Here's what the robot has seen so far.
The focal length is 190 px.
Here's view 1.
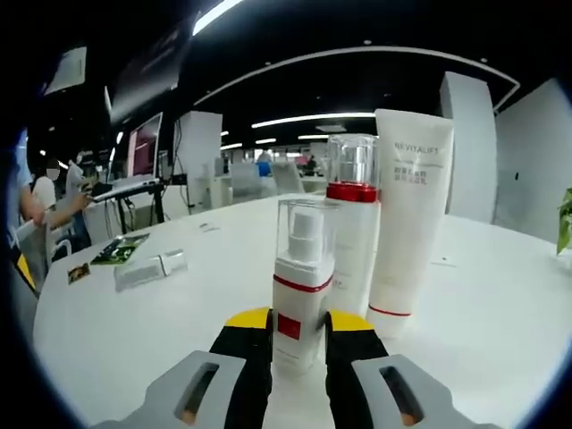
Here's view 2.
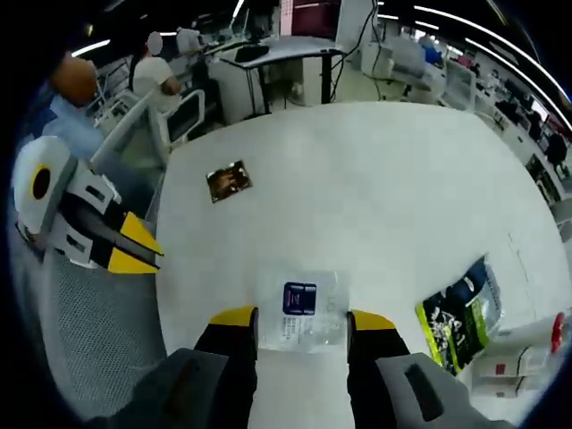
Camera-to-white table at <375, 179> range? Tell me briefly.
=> Around 24.8 cm.
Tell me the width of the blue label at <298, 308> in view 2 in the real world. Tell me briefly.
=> Best guess: 2.1 cm.
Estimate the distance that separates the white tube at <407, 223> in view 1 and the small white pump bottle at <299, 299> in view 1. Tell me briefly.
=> Around 8.2 cm, point to point.
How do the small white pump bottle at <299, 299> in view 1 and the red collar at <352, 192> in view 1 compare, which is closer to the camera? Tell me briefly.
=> Going with the small white pump bottle.
